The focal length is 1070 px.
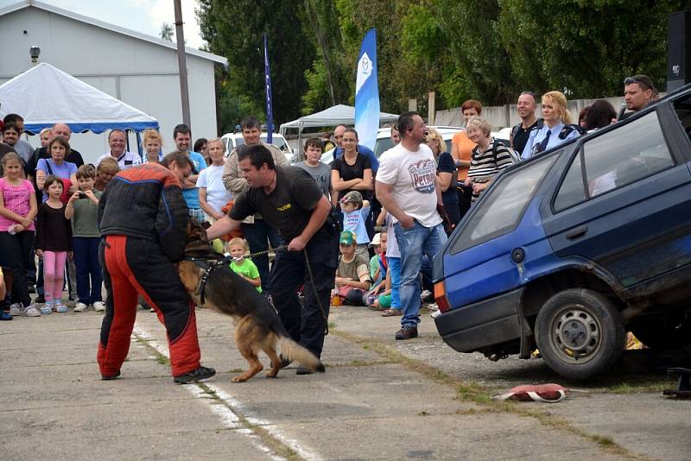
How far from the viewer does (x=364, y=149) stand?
1303cm

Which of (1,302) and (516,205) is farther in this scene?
(1,302)

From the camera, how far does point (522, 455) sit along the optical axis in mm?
5484

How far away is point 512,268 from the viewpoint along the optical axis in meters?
7.45

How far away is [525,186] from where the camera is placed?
770 cm

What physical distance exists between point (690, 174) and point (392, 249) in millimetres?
4659

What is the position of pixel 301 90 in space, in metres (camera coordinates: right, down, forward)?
(-2.71, -8.73, 66.25)

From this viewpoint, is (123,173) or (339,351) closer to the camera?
(123,173)

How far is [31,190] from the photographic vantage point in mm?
12734

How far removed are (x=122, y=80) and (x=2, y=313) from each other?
2392 cm

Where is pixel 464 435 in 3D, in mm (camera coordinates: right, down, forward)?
(665, 1149, 5969)

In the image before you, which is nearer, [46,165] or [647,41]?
[46,165]

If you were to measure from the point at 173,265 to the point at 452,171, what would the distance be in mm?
4499

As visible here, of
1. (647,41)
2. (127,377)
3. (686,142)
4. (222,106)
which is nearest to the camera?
(686,142)

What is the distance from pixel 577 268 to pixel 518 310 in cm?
57

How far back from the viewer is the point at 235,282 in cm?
787

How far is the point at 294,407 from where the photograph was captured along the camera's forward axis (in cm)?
693

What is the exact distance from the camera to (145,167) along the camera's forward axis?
7.81 metres

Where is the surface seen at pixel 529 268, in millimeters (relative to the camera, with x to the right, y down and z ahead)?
(1265, 265, 7344)

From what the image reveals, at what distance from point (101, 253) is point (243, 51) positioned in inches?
2318

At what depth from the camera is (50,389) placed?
25.9 ft

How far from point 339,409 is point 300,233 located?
192 centimetres

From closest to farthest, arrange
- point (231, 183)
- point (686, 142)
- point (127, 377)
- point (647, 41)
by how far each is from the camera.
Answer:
1. point (686, 142)
2. point (127, 377)
3. point (231, 183)
4. point (647, 41)
